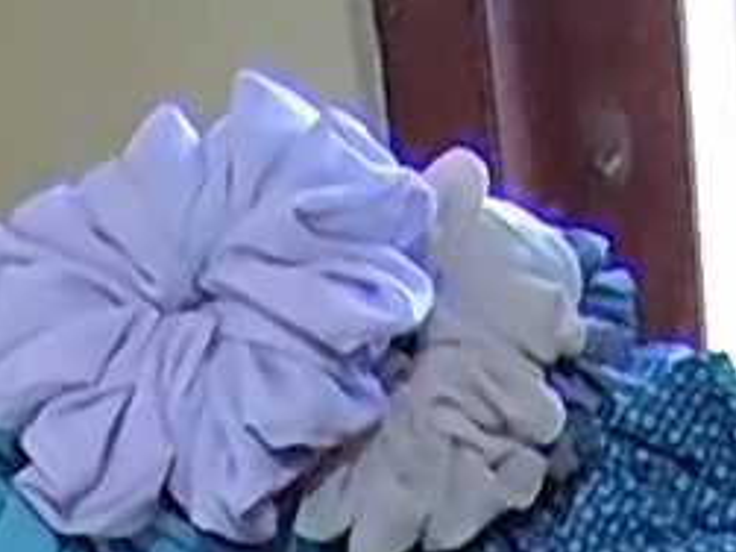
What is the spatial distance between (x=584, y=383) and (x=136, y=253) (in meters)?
0.126

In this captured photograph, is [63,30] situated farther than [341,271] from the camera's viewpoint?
Yes

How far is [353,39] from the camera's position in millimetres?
823

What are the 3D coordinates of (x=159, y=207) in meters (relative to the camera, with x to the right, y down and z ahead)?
(-0.053, -0.018, 0.452)

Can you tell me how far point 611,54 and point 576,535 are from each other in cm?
43.4

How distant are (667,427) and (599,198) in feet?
1.470

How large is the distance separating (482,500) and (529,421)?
24 millimetres

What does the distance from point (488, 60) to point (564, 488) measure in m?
0.396

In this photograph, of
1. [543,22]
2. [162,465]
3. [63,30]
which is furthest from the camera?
[543,22]

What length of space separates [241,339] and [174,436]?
29mm

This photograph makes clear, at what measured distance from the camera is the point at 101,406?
0.429 metres

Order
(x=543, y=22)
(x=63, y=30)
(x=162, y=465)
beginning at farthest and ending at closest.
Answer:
(x=543, y=22), (x=63, y=30), (x=162, y=465)

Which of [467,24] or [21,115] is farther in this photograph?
[467,24]

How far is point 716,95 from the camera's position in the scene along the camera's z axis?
230.4cm

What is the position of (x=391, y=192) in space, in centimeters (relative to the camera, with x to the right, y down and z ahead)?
(0.6, -2.1, 44.0)

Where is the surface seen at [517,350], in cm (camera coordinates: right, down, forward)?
(3.9, 1.9, 45.5)

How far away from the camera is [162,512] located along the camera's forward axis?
0.448 metres

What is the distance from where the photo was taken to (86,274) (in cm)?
44.7

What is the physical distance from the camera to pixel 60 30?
27.87 inches

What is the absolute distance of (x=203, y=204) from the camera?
448 mm

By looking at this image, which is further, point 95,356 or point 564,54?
point 564,54

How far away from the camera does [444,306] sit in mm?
464

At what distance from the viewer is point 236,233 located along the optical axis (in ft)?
1.452
